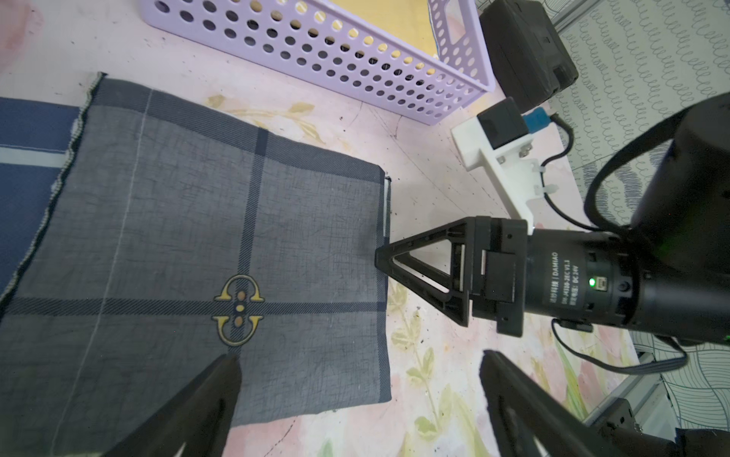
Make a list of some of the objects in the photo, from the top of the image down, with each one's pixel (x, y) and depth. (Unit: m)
purple plastic basket: [319, 42], 0.215 m
black plastic box: [529, 61], 0.439 m

